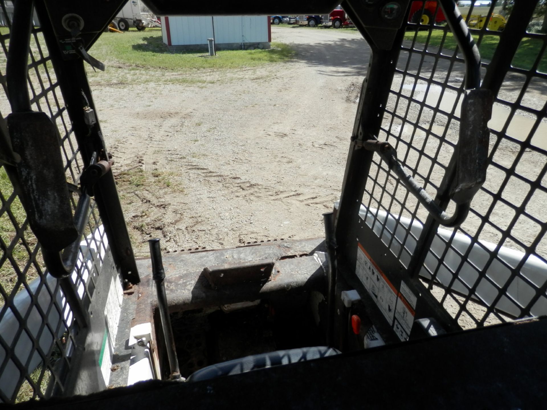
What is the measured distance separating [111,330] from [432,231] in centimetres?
135

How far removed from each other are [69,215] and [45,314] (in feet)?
1.86

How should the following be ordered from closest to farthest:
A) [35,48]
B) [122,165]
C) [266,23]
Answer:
[122,165]
[35,48]
[266,23]

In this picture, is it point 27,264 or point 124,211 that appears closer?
point 27,264

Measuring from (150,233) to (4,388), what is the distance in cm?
268

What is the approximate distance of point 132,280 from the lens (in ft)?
6.29

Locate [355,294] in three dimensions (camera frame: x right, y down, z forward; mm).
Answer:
(402, 440, 1868)

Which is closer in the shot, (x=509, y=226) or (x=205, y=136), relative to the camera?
(x=509, y=226)

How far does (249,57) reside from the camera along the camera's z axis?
12406 millimetres

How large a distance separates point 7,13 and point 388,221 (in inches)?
63.1

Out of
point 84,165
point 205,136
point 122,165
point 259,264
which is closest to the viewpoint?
point 84,165

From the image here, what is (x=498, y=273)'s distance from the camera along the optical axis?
1.52 metres

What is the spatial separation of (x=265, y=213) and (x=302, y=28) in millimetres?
22964

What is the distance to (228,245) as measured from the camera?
341 centimetres

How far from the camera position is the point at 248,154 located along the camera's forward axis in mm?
5219

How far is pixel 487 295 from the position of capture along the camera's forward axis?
1538 mm

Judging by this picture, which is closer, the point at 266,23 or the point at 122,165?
the point at 122,165

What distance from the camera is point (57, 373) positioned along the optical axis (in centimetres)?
112

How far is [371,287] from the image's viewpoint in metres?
1.83

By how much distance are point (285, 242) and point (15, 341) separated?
1584mm

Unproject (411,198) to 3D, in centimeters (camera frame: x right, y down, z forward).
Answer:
(145, -6, 397)

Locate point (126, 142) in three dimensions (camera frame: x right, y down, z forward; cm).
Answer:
(-212, -90, 545)

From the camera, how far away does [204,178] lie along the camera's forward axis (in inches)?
179
